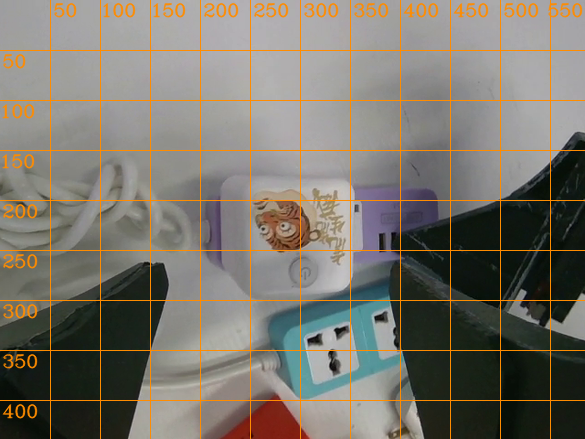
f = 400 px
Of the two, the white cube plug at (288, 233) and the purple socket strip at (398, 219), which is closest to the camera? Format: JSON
{"estimate": "white cube plug"}

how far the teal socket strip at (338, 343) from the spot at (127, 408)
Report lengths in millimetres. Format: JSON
{"estimate_mm": 164}

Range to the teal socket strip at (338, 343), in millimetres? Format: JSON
{"estimate_mm": 256}

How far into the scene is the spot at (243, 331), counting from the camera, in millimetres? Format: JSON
{"estimate_mm": 267}

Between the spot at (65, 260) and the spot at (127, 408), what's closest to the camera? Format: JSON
{"estimate": "spot at (127, 408)"}

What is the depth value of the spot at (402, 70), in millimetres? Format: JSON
{"estimate_mm": 311}

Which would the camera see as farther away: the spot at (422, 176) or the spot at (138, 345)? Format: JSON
{"estimate": "spot at (422, 176)"}

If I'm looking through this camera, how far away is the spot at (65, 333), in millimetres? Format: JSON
{"estimate_mm": 80}

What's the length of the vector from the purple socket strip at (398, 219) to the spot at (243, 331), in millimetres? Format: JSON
{"estimate_mm": 129}

